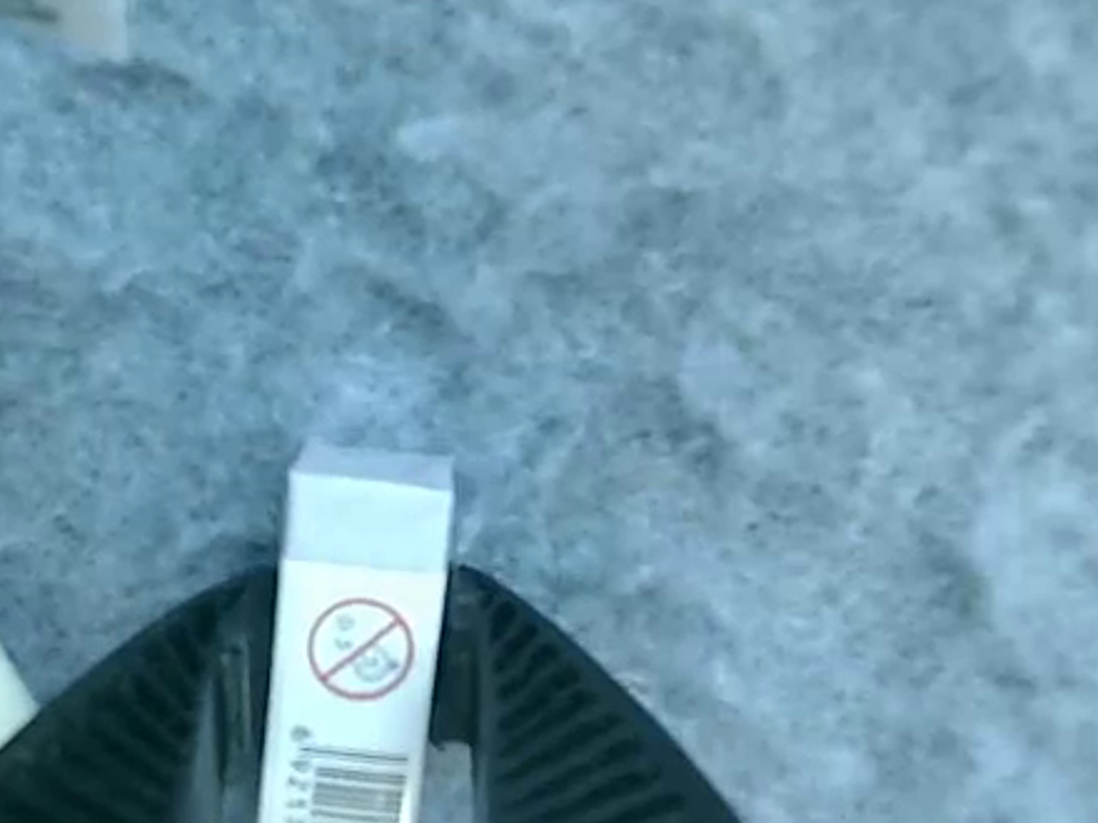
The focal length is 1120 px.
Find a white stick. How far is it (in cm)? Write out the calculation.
Pixel: (365, 584)
Edge pixels: (265, 710), (429, 725)
Apparent size = √((429 - 265)² + (725 - 710)²) = 165 px
Real size ≈ 1.5 cm
Depth = focal length · real size / apparent size = 1120 · 1.5 / 165 = 10.2 cm
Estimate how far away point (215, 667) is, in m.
0.102
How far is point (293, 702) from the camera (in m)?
0.105
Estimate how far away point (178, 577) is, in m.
0.121
